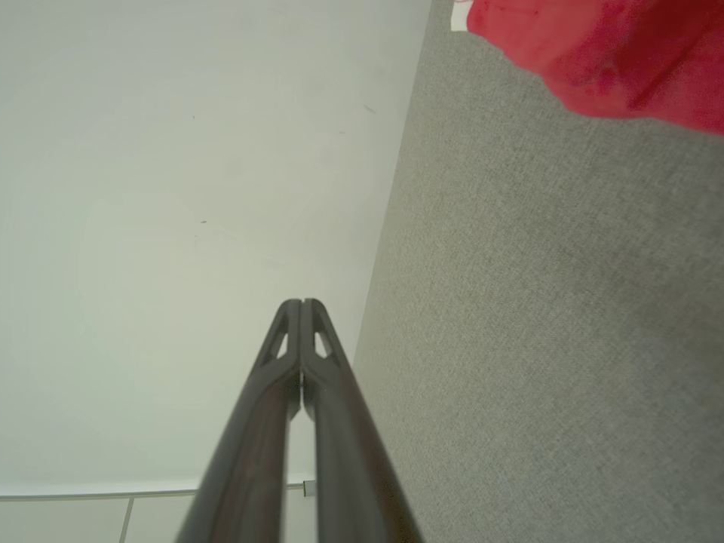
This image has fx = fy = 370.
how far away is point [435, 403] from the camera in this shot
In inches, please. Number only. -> 11
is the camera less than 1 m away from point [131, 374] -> Yes
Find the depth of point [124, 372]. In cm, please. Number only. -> 68
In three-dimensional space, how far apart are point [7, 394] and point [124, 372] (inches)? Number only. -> 12
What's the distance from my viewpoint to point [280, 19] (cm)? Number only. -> 43
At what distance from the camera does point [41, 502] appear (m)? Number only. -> 0.71
